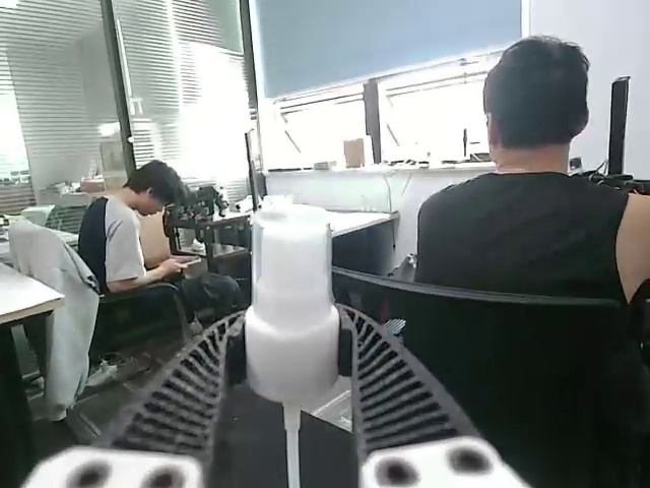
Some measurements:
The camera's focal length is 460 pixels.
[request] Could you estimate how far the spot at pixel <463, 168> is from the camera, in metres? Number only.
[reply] 2.41
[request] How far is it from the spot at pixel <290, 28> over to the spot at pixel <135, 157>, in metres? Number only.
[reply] 1.27
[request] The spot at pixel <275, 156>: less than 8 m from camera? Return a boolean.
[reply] true
